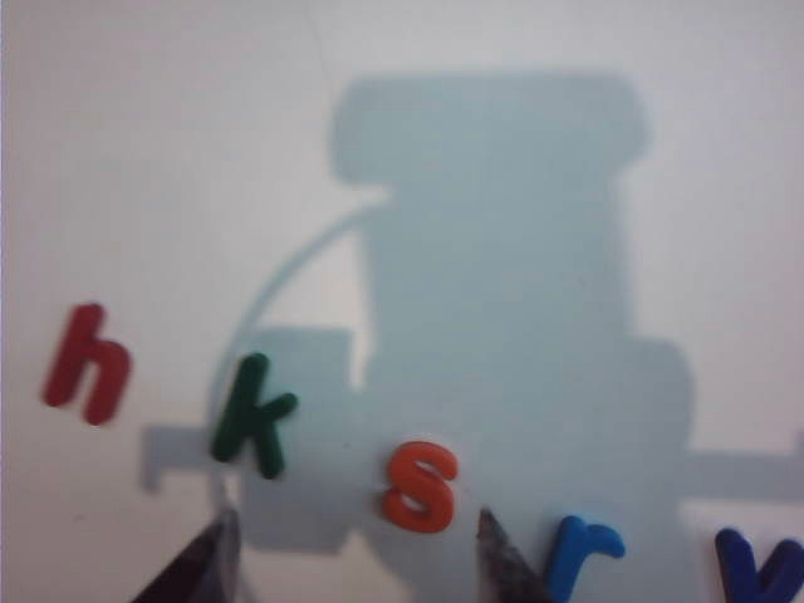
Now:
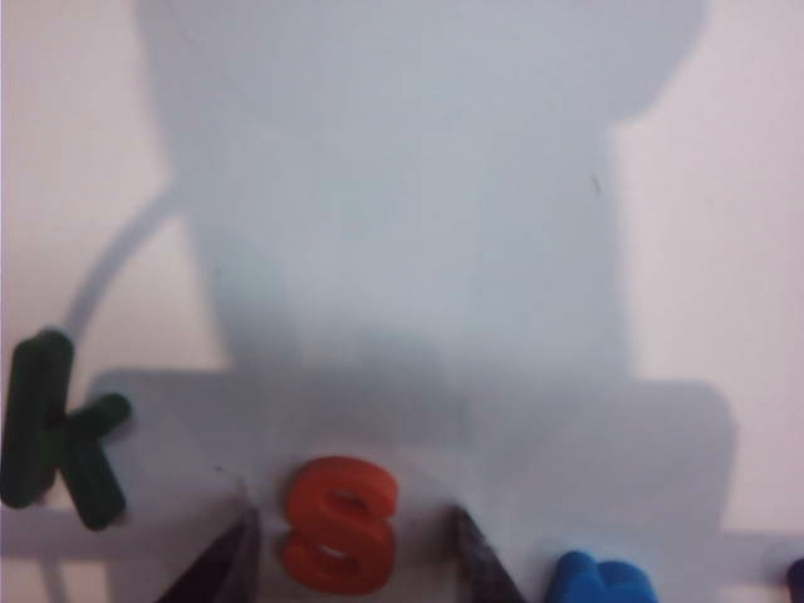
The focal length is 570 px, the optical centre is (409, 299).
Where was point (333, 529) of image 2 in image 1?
[417, 485]
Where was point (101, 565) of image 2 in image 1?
[263, 508]
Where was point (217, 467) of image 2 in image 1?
[345, 444]
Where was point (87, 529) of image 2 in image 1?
[262, 478]
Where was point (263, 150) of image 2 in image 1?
[391, 254]
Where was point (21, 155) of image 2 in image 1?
[256, 252]
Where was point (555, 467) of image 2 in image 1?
[559, 456]
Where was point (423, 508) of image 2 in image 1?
[473, 479]
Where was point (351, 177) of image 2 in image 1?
[440, 271]
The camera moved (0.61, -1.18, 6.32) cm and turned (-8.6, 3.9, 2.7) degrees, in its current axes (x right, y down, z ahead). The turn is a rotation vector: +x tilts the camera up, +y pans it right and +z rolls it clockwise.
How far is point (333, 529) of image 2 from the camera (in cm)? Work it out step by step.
Match in image 1: (417, 485)
Lens distortion: small
Without the rotation = (417, 485) rotated by (8.6, -3.9, -2.7) degrees = (385, 395)
Shift in y = 395 - 529 = -134 px
Pixels from centre = 395 - 299 = 96 px
Depth = (focal length × move down - pixels from centre × move ahead) / shift = (570 × (-1.18) - 96 × 6.32) / (-134) = (-672.6 - 606.72) / (-134) = -1279.32 / (-134) = 9.5 cm
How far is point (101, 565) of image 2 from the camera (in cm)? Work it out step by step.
Match in image 1: (263, 508)
Lens distortion: small
Without the rotation = (263, 508) rotated by (8.6, -3.9, -2.7) degrees = (236, 426)
Shift in y = 426 - 565 = -139 px
Pixels from centre = 426 - 299 = 127 px
Depth = (focal length × move down - pixels from centre × move ahead) / shift = (570 × (-1.18) - 127 × 6.32) / (-139) = (-672.6 - 802.64) / (-139) = -1475.24 / (-139) = 10.6 cm
